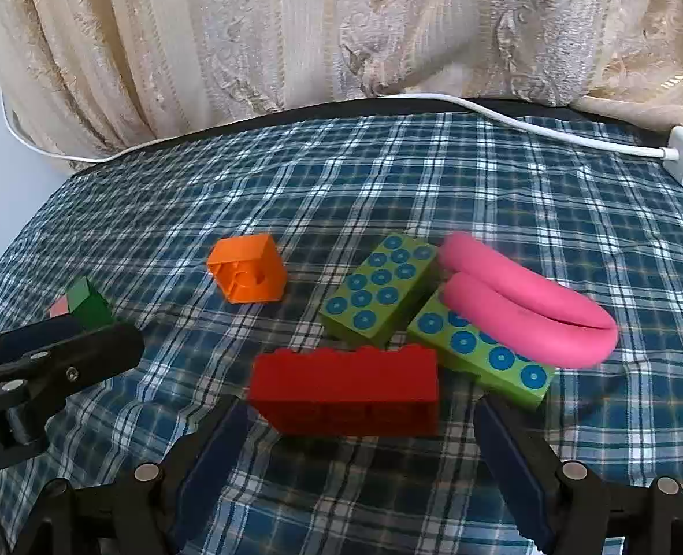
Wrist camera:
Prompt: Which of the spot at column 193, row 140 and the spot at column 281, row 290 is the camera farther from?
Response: the spot at column 193, row 140

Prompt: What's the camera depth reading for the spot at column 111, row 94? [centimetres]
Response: about 39.7 cm

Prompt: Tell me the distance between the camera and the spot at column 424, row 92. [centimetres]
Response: about 33.5 cm

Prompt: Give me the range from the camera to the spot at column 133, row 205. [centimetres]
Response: about 33.1 cm

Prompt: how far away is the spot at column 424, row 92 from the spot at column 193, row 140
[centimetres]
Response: about 30.0 cm

